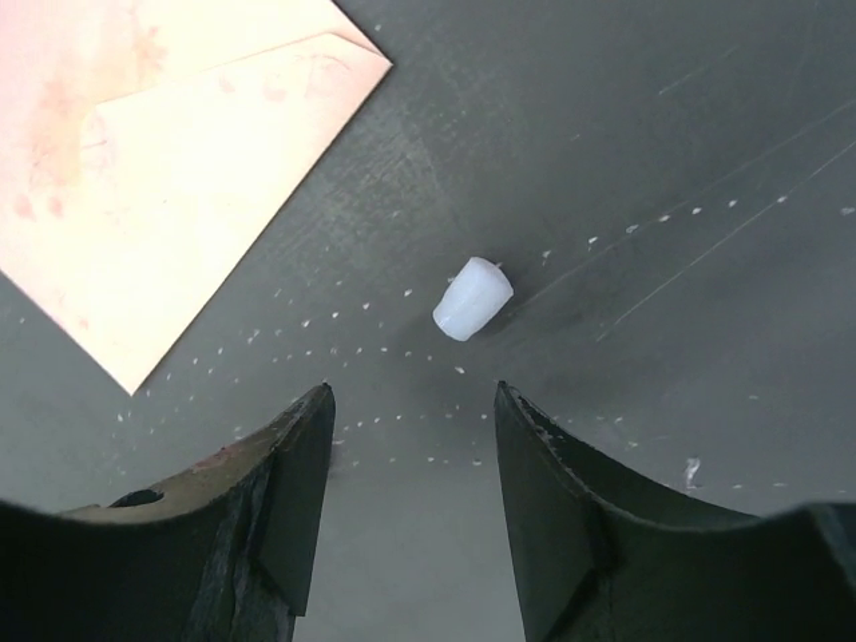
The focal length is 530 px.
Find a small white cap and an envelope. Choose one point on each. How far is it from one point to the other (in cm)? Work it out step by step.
Small white cap: pixel (479, 290), depth ≈ 14.9 cm
Envelope: pixel (165, 123), depth ≈ 16.5 cm
Difference across the image ≈ 11.2 cm
Depth difference = 16.5 - 14.9 = 1.6 cm
Distance = √(difference across the image² + depth difference²) = √(11.2² + 1.6²) = 11.3 cm
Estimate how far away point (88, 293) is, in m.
0.197
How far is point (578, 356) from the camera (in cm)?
16.3
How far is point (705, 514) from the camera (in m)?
0.074
